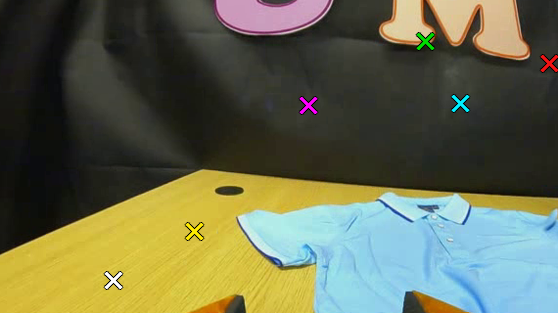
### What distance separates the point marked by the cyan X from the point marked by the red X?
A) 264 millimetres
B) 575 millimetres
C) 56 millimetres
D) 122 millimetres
A)

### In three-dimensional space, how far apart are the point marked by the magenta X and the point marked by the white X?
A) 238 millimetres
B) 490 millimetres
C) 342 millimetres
B)

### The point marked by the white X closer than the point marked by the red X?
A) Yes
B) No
A)

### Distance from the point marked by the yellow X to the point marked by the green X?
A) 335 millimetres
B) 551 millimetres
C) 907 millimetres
B)

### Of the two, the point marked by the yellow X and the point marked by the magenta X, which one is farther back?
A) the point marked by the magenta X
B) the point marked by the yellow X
A)

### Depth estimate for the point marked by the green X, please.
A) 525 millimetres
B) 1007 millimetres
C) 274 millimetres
A)

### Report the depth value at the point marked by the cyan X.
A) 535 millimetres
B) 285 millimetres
A)

